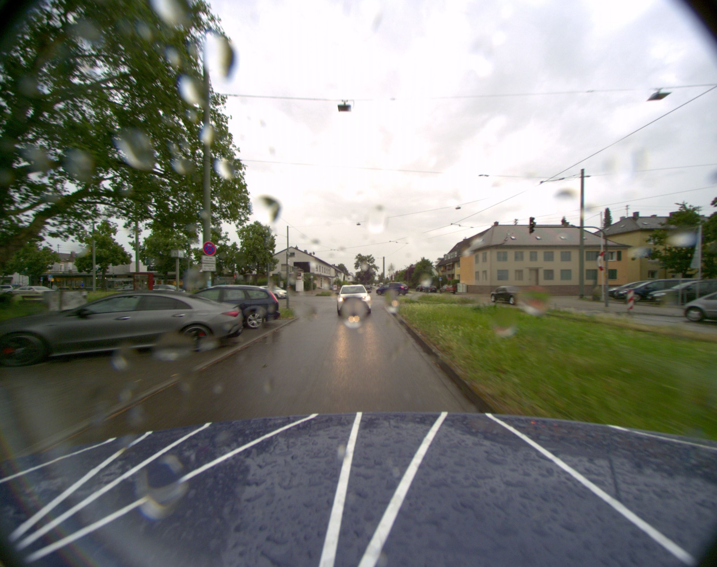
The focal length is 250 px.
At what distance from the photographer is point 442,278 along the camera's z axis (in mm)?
48902

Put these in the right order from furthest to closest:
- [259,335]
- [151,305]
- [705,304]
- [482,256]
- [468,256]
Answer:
1. [468,256]
2. [482,256]
3. [705,304]
4. [259,335]
5. [151,305]

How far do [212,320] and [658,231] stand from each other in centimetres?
5757

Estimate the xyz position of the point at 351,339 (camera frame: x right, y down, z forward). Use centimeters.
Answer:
(-25, 160, 755)

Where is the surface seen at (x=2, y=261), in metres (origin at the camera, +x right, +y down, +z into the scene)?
(-13.77, -0.95, 9.71)

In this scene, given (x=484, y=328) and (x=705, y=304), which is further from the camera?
(x=705, y=304)

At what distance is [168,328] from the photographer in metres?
5.61

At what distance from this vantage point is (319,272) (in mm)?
58212

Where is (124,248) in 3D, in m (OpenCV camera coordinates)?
(-44.28, -7.10, 47.26)

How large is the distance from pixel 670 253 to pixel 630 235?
273 inches

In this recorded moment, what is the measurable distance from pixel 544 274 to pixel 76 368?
44.6 m

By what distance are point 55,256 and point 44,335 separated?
218 feet

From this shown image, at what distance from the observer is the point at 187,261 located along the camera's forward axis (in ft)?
155

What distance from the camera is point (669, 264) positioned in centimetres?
3480

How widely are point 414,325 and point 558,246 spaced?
38.4 m

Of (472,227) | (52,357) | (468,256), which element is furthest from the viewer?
(468,256)

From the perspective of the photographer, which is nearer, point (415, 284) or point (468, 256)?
point (468, 256)

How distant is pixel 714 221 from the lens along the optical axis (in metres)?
24.1

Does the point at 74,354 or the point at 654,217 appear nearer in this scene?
the point at 74,354

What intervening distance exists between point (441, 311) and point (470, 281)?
33929mm

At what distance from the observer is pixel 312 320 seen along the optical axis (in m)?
11.8

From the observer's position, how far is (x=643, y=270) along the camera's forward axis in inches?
1547

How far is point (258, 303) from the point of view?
9.00 m
